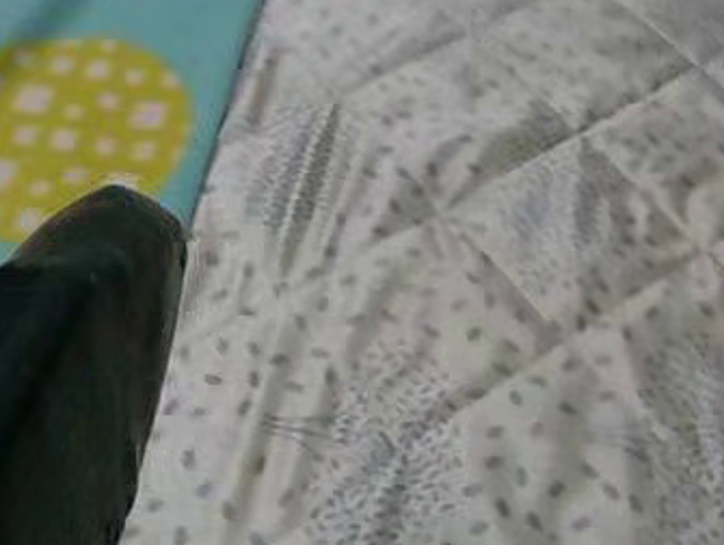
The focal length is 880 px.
Is the camera closer to the spot at pixel x=355, y=301 than to the spot at pixel x=275, y=29? Answer yes or no.
Yes.

What's the as-the-crow-flies distance from the spot at pixel x=297, y=407 to the spot at pixel x=470, y=360? Measure in cm.
About 5.7 centimeters apart.

What's the camera's distance to the spot at pixel x=150, y=124? Measure in cm.
About 32.7 centimeters.

What's the camera depth reading for the spot at pixel x=545, y=284? Measure in cm.
About 30.1 centimeters.

camera to the spot at pixel x=470, y=360 distance pls
Measure in cm.
It's 28.6 centimeters away.

How far from the camera would you say the spot at pixel x=297, y=407 is? Measure in cm.
27.6 centimeters or so.

Tell me the distance between the camera and the spot at pixel x=340, y=539. Measure in cm.
25.8 centimeters, roughly.

